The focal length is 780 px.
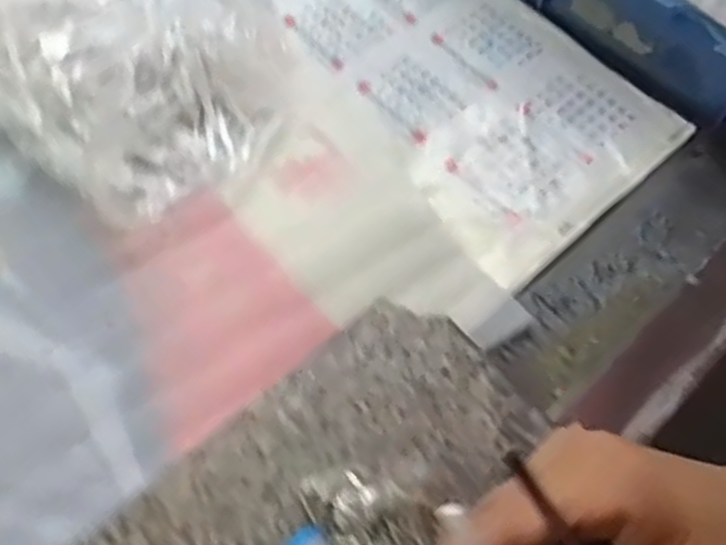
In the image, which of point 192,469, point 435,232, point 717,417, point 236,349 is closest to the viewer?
point 192,469

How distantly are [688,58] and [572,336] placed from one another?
20.5 centimetres

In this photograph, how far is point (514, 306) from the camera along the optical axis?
1.471 ft

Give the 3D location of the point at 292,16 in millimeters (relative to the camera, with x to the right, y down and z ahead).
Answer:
(-52, -188, 547)

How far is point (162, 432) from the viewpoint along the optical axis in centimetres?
40.2

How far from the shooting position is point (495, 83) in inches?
20.87

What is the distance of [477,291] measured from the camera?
17.98 inches

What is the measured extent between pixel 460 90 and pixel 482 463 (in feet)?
0.839

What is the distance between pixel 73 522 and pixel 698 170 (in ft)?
1.382

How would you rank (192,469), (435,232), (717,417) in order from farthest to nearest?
(717,417), (435,232), (192,469)

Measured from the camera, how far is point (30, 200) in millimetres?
454

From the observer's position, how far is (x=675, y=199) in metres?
0.497

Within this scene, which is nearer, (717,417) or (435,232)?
(435,232)

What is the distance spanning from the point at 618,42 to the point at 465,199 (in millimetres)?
172

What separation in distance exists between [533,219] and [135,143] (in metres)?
0.248

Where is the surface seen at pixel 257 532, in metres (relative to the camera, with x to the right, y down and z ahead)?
(-0.048, 0.112, 0.363)

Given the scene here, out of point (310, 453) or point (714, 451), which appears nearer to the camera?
point (310, 453)

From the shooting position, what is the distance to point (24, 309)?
1.410ft

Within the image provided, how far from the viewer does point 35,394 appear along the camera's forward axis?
41.1cm

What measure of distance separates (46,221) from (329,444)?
0.213 m

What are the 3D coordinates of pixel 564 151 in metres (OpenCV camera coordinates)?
(0.131, -0.081, 0.506)

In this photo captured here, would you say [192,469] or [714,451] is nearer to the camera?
[192,469]

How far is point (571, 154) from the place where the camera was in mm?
505
